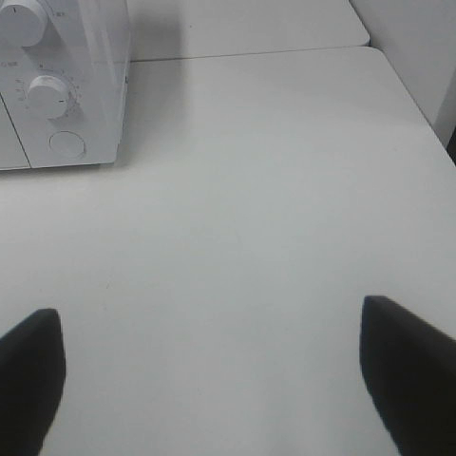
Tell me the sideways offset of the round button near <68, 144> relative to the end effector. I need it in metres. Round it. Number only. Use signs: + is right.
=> -0.14
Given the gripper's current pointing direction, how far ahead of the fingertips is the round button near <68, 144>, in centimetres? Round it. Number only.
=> 40
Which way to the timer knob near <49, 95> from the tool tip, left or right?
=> left
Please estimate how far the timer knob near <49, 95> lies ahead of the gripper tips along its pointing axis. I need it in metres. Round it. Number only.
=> 0.35
